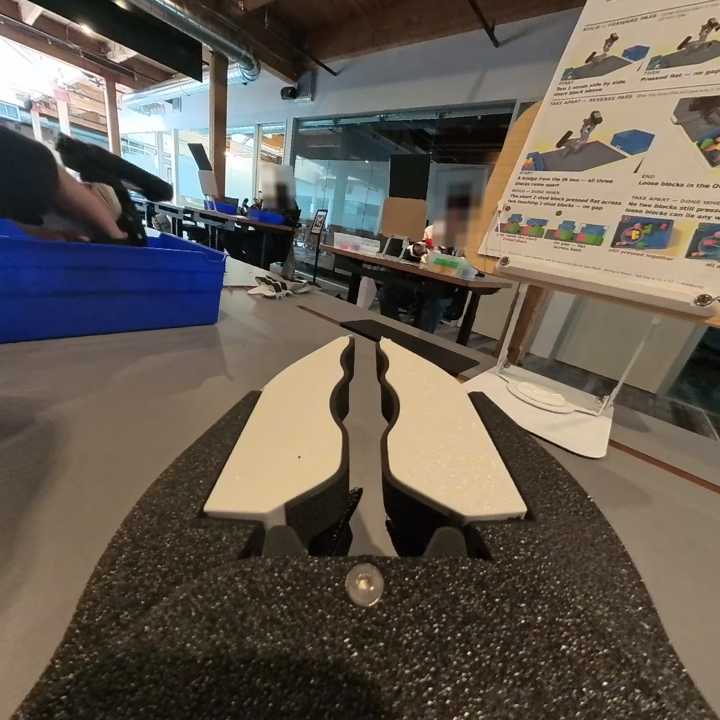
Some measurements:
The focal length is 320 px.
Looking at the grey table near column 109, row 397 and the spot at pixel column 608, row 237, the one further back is the spot at pixel column 608, row 237.
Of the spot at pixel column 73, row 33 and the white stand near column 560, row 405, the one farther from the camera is the spot at pixel column 73, row 33.
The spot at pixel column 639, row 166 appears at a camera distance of 0.35 meters.
